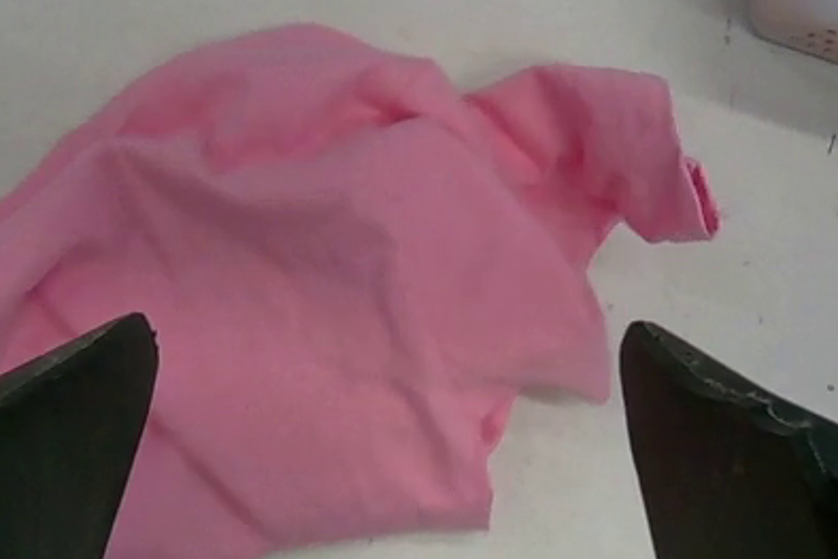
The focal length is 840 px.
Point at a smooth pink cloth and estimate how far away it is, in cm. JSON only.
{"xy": [349, 245], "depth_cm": 31.3}
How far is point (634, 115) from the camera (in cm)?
34.0
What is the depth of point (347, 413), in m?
0.321
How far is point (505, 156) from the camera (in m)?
0.373
